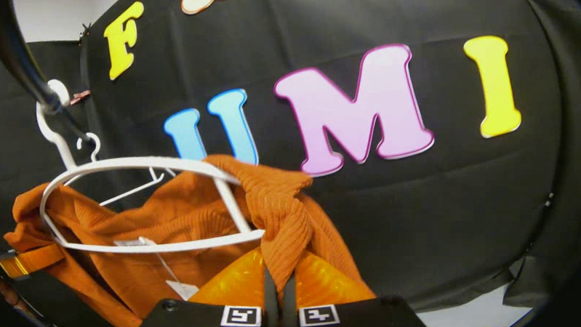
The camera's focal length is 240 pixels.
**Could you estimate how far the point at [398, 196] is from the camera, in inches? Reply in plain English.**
I'd say 23.2 inches.

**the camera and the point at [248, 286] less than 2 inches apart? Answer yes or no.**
no

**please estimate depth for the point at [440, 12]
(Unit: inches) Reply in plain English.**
Roughly 15.5 inches from the viewpoint.

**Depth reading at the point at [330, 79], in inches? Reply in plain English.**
21.2 inches or so.

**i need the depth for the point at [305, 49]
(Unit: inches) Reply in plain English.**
Close to 21.2 inches.

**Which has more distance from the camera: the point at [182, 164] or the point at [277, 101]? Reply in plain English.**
That would be the point at [277, 101].

